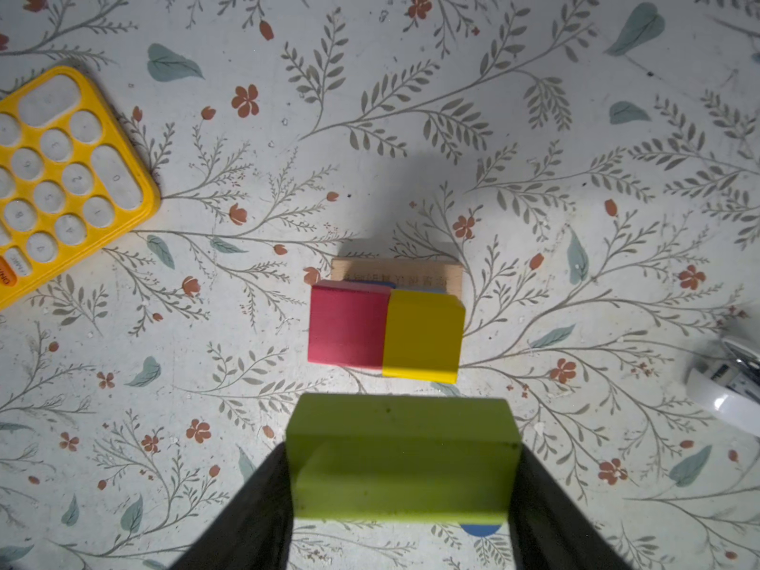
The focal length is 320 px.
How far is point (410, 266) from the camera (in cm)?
18.2
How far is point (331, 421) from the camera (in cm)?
8.4
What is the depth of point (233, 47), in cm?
17.9
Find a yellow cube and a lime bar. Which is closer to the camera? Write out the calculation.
Yellow cube: at (424, 331), depth ≈ 12.3 cm
Lime bar: at (389, 458), depth ≈ 8.1 cm
Comparison: 8.1 < 12.3
Closer to the camera: lime bar
